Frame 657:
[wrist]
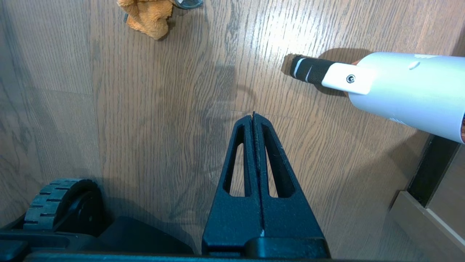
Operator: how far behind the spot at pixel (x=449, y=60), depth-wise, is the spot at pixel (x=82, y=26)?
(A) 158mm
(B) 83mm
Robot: (A) 158mm
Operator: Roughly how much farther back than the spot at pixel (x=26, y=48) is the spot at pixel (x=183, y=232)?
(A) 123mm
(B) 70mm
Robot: (A) 123mm
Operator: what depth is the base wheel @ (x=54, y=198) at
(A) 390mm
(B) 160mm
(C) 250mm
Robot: (A) 390mm
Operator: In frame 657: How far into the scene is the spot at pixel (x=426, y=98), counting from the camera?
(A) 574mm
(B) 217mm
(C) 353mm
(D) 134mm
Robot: (B) 217mm
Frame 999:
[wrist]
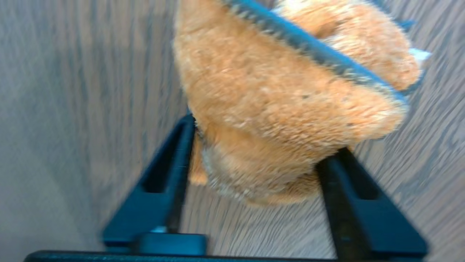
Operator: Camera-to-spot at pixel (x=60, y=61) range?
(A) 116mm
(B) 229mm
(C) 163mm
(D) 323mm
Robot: (A) 116mm
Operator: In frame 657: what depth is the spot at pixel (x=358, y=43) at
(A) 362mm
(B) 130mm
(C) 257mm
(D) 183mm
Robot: (A) 362mm
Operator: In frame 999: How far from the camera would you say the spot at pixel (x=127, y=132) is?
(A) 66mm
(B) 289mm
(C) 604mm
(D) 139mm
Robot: (D) 139mm
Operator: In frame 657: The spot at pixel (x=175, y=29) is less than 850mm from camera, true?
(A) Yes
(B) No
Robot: (A) Yes
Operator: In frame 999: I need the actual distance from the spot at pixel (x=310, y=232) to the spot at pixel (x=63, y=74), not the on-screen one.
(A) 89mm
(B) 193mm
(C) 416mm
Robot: (B) 193mm
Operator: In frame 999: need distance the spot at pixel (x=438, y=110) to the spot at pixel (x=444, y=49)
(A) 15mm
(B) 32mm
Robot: (B) 32mm
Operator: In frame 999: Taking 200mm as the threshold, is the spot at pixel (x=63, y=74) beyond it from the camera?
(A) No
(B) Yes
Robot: (A) No
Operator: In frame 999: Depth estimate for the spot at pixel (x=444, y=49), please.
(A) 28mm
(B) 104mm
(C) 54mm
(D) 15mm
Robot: (B) 104mm
